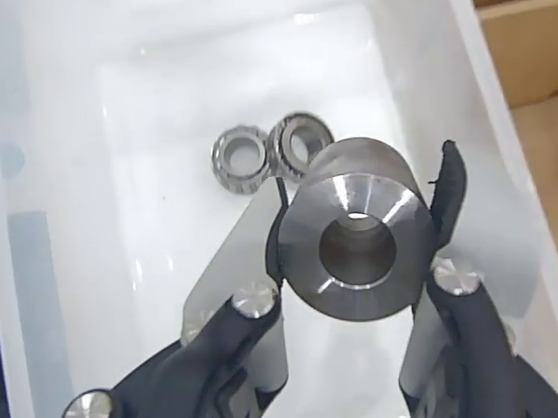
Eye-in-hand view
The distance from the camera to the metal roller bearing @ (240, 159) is twenty-five centimetres.
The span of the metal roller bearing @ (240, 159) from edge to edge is three centimetres.
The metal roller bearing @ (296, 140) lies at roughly twenty-four centimetres from the camera.
